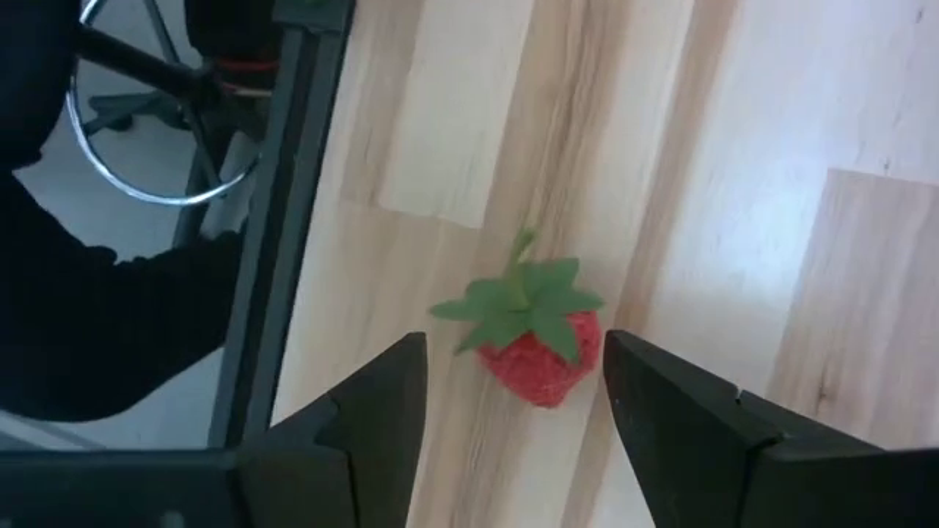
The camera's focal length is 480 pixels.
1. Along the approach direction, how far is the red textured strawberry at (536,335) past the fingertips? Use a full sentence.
Ignoring sideways offset, the red textured strawberry at (536,335) is ahead of the fingertips along the gripper's pointing direction by 0.5 cm.
